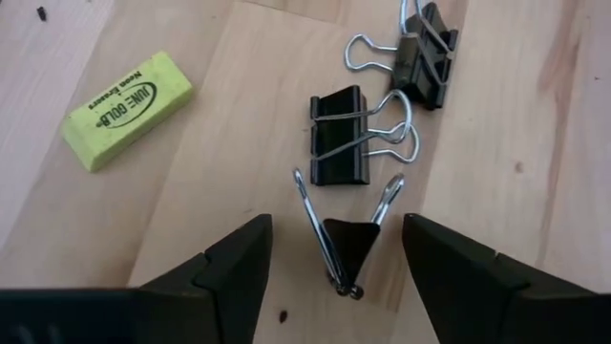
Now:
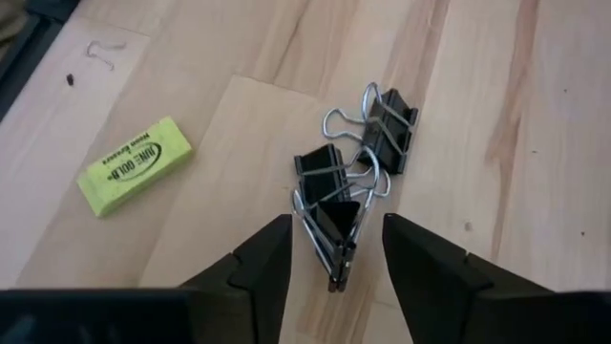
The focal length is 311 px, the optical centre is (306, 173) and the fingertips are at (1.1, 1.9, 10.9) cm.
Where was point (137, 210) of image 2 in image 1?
[135, 161]
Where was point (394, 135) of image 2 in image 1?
[432, 60]
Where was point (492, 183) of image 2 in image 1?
[546, 117]
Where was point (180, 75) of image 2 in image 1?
[174, 3]
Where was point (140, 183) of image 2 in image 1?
[135, 130]
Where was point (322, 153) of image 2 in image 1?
[343, 96]
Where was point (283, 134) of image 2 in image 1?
[298, 68]
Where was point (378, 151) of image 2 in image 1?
[414, 80]
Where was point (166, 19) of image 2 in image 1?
out of view
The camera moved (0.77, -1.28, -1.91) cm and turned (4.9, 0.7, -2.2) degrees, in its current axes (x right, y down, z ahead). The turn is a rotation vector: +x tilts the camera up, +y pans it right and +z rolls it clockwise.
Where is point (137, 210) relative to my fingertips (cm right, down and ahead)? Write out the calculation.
In image 1: (135, 161)
Lens distortion: small
Corrected for the turn = (135, 161) rotated by (-4.9, -0.7, 2.2) degrees = (130, 181)
Parallax in y = 181 - 210 = -29 px
Pixels from centre = 181 - 173 = 8 px
Depth = (focal length * move down - pixels from centre * move ahead) / parallax = (311 * (-1.28) - 8 * (-1.91)) / (-29) = (-398.08 - (-15.28)) / (-29) = -382.8 / (-29) = 13.2 cm
Right of the camera = (x - centre x) * depth / focal length = (137 - 306) * 13.2 / 311 = -7.2 cm
Down from the camera = (y - centre y) * depth / focal length = (210 - 173) * 13.2 / 311 = 1.6 cm
From the fingertips = (right, down, depth) - fingertips = (-7.2, 1.6, 13.2) - (1.1, 1.9, 10.9) = (-8.3, -0.3, 2.3) cm
Between the fingers? no
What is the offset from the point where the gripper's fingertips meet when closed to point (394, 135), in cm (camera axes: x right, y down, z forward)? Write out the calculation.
In image 1: (432, 60)
Lens distortion: small
Corrected for the turn = (432, 60) rotated by (-4.9, -0.7, 2.2) degrees = (428, 94)
Parallax in y = 94 - 135 = -41 px
Pixels from centre = 94 - 173 = -79 px
Depth = (focal length * move down - pixels from centre * move ahead) / parallax = (311 * (-1.28) - (-79) * (-1.91)) / (-41) = (-398.08 - 150.89) / (-41) = -548.97 / (-41) = 13.4 cm
Right of the camera = (x - centre x) * depth / focal length = (394 - 306) * 13.4 / 311 = 3.8 cm
Down from the camera = (y - centre y) * depth / focal length = (135 - 173) * 13.4 / 311 = -1.6 cm
From the fingertips = (right, down, depth) - fingertips = (3.8, -1.6, 13.4) - (1.1, 1.9, 10.9) = (2.7, -3.5, 2.5) cm
Between the fingers? no
